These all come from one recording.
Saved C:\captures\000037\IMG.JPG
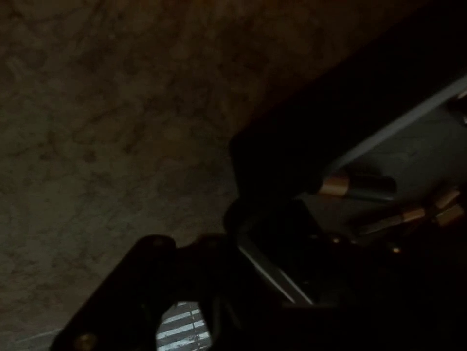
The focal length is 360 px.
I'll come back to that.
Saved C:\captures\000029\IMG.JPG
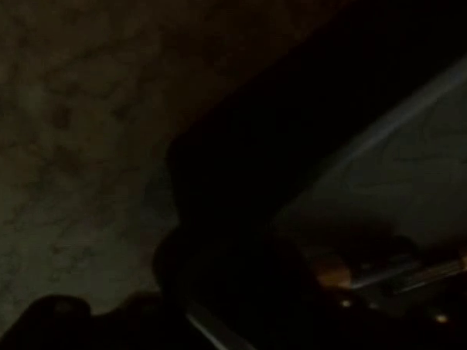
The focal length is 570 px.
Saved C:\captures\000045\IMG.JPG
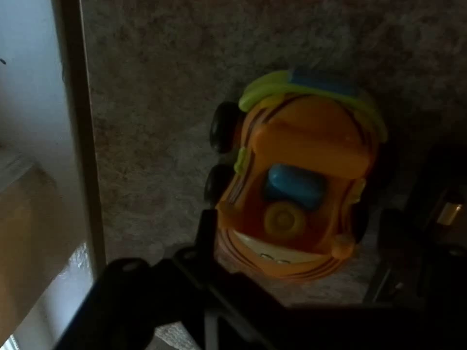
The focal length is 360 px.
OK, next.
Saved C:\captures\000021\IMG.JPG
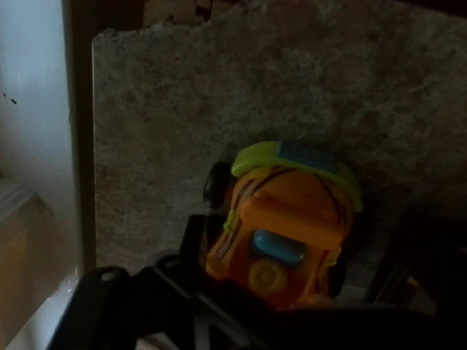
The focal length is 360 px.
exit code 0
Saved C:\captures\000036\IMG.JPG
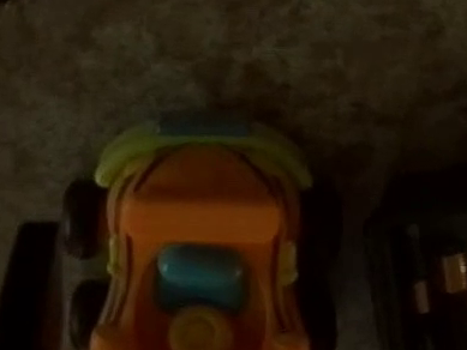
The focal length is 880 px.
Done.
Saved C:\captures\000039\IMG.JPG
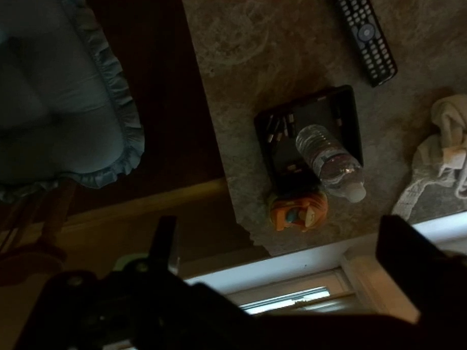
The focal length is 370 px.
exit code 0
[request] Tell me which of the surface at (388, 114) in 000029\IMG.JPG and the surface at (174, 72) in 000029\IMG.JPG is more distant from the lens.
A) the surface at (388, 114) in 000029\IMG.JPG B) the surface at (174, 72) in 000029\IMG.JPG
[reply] B) the surface at (174, 72) in 000029\IMG.JPG
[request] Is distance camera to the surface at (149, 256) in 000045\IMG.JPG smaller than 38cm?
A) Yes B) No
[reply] A) Yes
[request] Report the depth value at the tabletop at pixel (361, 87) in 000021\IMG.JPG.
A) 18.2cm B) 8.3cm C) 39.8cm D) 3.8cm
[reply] A) 18.2cm
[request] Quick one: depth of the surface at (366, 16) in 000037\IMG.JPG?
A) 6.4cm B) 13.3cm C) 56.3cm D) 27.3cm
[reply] B) 13.3cm
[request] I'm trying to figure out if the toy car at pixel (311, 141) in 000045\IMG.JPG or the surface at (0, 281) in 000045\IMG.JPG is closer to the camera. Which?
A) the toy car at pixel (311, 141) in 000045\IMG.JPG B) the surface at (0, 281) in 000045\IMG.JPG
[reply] A) the toy car at pixel (311, 141) in 000045\IMG.JPG
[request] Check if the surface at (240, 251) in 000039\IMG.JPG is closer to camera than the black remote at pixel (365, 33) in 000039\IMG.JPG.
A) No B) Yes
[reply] A) No
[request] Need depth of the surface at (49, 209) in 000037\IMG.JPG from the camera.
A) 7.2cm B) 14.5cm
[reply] B) 14.5cm
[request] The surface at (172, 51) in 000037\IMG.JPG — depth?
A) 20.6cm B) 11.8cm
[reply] B) 11.8cm
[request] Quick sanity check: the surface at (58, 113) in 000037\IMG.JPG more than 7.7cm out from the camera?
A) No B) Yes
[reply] B) Yes
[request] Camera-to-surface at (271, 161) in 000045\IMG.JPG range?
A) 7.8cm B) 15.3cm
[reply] B) 15.3cm
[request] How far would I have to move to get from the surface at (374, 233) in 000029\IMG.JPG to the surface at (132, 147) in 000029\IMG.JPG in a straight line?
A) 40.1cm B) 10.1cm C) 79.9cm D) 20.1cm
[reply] B) 10.1cm
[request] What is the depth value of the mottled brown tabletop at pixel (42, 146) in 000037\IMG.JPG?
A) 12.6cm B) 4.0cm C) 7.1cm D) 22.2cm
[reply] A) 12.6cm
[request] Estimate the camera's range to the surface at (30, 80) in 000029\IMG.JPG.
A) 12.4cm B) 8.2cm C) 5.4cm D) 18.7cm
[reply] A) 12.4cm
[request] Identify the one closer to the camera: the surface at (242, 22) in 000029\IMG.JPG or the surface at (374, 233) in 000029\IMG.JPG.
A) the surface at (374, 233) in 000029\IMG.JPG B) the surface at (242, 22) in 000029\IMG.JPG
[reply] B) the surface at (242, 22) in 000029\IMG.JPG
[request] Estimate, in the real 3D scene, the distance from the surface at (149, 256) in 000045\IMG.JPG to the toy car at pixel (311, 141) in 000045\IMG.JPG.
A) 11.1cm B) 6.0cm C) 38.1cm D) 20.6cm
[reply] D) 20.6cm
